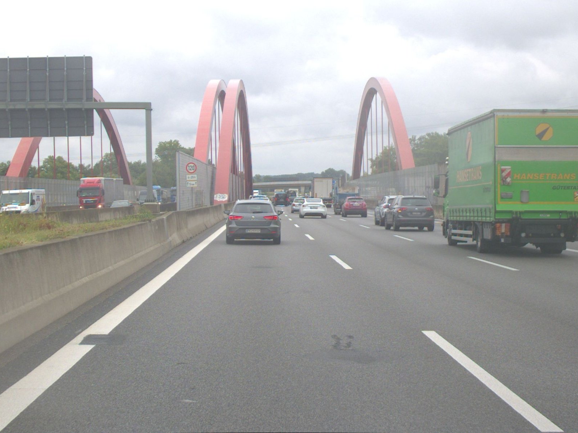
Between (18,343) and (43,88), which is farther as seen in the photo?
(43,88)

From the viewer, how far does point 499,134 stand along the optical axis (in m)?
32.7

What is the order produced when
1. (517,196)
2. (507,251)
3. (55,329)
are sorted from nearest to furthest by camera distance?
(55,329)
(517,196)
(507,251)

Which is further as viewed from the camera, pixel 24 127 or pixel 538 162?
pixel 24 127

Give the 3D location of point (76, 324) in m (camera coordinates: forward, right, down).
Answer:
(14.71, -2.54, 1.28)

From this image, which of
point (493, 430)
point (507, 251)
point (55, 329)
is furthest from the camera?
point (507, 251)

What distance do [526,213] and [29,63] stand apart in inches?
2059

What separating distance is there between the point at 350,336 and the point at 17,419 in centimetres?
569

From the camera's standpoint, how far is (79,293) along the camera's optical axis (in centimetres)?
1604

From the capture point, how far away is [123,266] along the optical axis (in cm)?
2129

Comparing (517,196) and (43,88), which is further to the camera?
(43,88)

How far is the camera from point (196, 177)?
79089 millimetres

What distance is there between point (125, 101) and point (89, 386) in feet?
222

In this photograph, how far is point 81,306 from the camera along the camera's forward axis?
16177mm

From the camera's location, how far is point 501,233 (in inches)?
1275

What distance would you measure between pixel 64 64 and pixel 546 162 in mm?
51361

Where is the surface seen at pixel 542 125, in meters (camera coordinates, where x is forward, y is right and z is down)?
(30.65, 6.26, -2.25)

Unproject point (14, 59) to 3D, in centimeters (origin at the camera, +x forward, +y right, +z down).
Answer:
(7705, -1710, -977)

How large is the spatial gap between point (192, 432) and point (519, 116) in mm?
23819

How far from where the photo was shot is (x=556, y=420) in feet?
28.2

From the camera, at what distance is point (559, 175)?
3074cm

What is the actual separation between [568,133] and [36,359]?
21.6 metres

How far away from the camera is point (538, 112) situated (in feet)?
101
